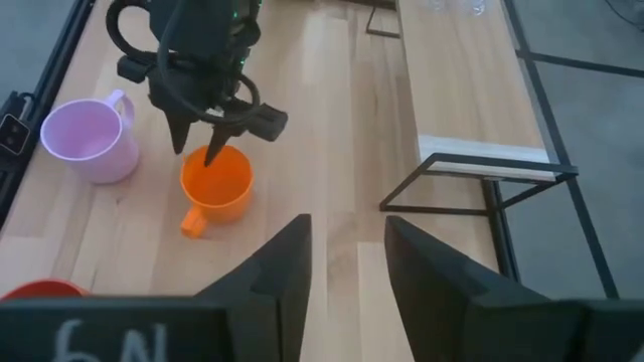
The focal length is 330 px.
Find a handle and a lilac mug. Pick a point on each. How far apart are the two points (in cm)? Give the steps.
Handle: at (117, 97), depth ~ 42.1 cm
Lilac mug: at (86, 131), depth ~ 42.6 cm
Difference in the image plane ~ 6.2 cm
Depth difference = 42.6 - 42.1 = 0.5 cm
Straight-line distance = sqrt(difference in the image plane**2 + depth difference**2) = sqrt(6.2**2 + 0.5**2) = 6.2 cm
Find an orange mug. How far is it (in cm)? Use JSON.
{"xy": [217, 184], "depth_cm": 47.9}
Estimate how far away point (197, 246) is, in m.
0.442
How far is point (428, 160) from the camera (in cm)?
37.7
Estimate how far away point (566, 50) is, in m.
2.210
